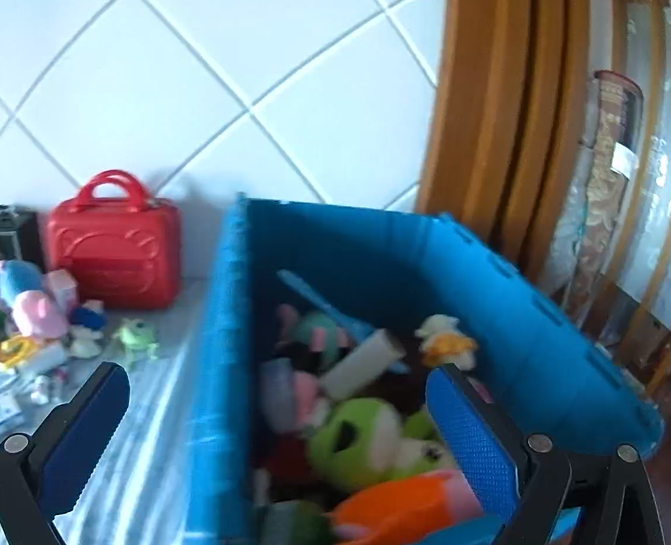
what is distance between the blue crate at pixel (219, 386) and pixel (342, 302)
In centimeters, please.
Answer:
50.2
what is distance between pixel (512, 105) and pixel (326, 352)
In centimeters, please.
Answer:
71.2
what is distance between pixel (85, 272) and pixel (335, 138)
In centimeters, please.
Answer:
63.8
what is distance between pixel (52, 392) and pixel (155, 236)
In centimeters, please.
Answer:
35.7
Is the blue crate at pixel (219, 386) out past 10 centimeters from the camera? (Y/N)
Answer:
Y.
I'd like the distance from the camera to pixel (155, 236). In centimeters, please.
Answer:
63.2
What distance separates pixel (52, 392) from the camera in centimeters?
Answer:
44.9
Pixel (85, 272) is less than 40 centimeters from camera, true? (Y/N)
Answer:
N.
